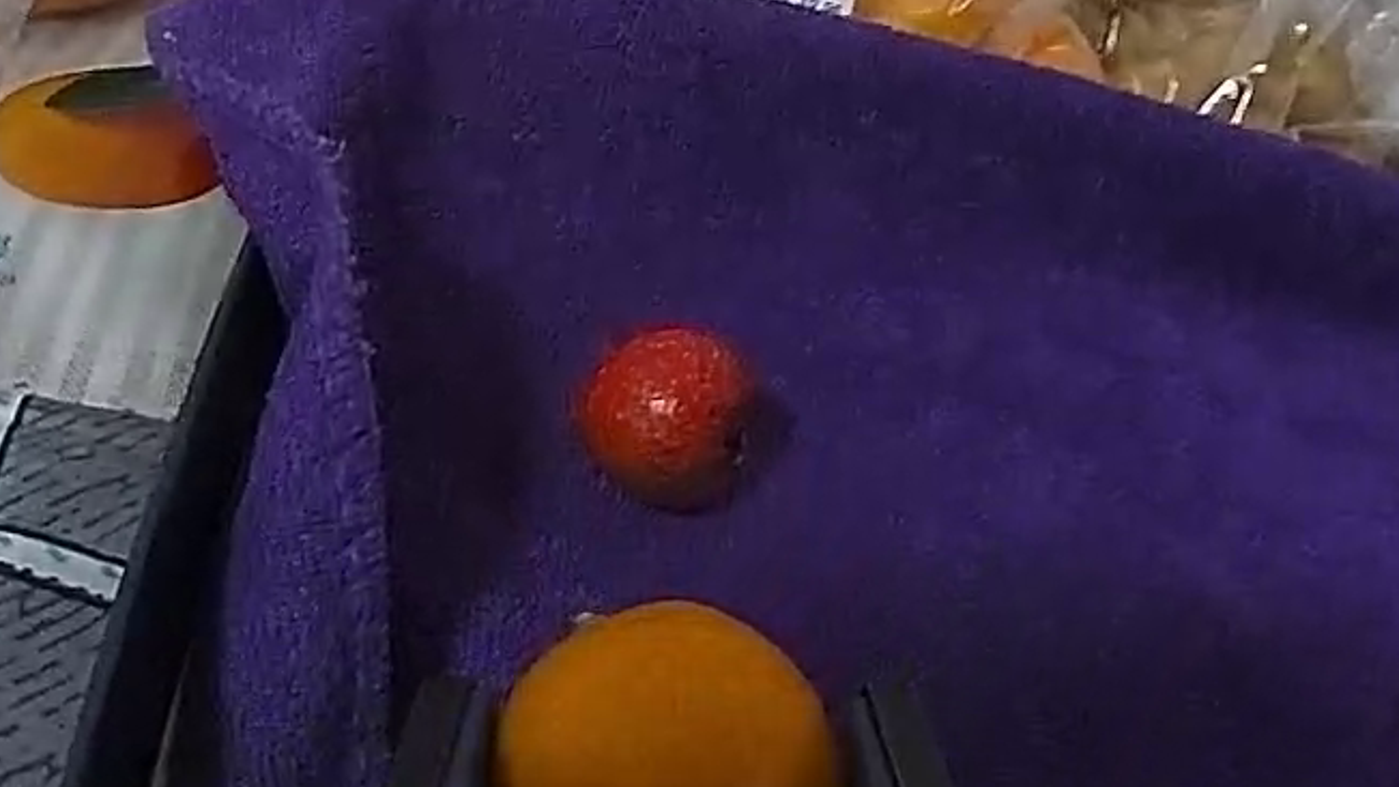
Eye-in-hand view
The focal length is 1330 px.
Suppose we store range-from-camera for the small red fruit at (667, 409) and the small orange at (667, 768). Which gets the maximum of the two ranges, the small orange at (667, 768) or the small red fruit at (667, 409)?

The small red fruit.

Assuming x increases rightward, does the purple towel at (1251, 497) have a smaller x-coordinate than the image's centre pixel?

No.

